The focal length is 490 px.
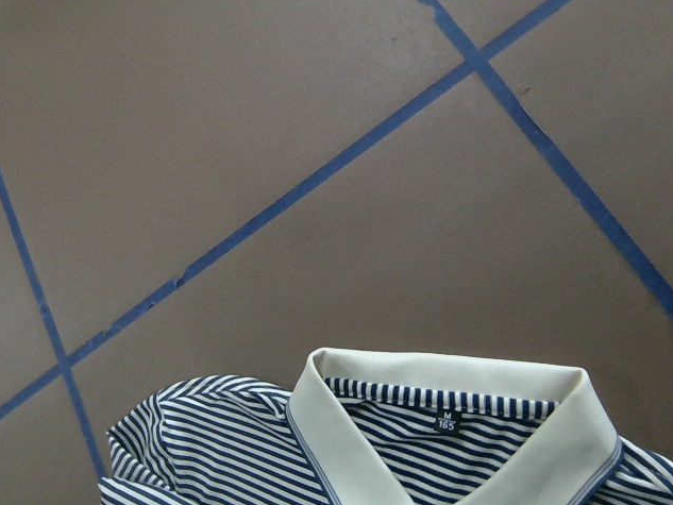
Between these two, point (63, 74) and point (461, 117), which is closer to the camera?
point (461, 117)

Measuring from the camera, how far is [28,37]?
1.606ft

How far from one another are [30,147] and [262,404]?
344 millimetres

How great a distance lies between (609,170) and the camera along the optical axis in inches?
11.20

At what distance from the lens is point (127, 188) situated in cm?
41.2

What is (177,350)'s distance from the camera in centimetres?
36.6

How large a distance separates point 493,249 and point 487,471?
4.96 inches

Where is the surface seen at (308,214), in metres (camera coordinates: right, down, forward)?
(-0.020, -0.027, 0.348)

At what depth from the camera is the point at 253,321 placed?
34.9cm

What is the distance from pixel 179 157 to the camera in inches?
15.68

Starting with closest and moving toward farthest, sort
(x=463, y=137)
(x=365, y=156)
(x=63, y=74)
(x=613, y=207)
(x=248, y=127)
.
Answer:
(x=613, y=207), (x=463, y=137), (x=365, y=156), (x=248, y=127), (x=63, y=74)

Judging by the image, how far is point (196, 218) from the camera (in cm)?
38.3

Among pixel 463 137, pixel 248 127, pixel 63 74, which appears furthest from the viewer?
pixel 63 74

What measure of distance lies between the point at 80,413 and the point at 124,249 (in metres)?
0.134

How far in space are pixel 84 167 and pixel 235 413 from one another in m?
0.265

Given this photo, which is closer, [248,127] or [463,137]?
[463,137]

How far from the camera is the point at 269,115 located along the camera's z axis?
374mm

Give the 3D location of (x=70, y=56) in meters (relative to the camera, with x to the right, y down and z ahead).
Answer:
(-0.250, -0.184, 0.463)

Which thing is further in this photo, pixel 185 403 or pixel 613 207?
pixel 185 403

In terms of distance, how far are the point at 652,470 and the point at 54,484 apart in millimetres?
412

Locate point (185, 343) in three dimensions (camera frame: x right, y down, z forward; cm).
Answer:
(-11.2, 6.8, 36.5)

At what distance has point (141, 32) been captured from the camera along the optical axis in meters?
0.436
